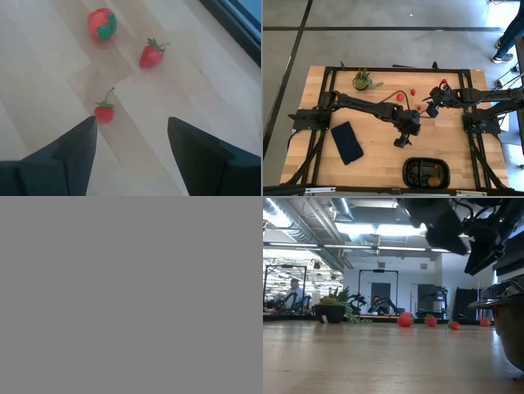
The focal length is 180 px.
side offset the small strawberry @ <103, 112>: left by 3.1 cm
